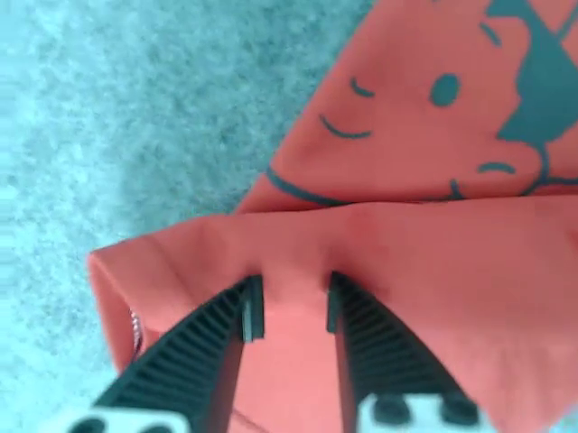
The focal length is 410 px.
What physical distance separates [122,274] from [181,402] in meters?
0.06

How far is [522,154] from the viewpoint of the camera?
0.397 ft

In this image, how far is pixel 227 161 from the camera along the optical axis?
0.470 ft

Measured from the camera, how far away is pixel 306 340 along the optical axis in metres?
0.14

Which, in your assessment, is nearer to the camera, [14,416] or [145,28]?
[145,28]

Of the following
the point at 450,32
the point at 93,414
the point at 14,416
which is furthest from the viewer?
the point at 14,416

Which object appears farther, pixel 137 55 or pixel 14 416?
pixel 14 416

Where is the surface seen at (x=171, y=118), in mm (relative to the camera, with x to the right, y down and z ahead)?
(-40, -34, 141)

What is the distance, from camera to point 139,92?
14.0 cm

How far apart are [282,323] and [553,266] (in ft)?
0.28

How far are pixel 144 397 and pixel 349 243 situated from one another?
0.07m

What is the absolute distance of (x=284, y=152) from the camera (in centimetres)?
12.6

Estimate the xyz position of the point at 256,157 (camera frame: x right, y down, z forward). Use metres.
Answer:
(-0.011, -0.021, 0.142)

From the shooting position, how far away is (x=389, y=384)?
0.276 ft

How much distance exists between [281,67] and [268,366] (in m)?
0.11

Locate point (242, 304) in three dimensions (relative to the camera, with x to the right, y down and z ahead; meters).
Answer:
(-0.013, 0.025, 0.117)

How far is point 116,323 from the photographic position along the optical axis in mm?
143

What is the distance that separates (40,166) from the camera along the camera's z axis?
15.1 cm

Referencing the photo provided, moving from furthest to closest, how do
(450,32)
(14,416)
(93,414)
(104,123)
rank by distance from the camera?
1. (14,416)
2. (104,123)
3. (450,32)
4. (93,414)

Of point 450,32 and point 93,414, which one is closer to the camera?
point 93,414

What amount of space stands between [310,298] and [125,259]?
0.06 m

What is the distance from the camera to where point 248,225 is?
0.428ft

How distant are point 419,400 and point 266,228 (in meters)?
0.07
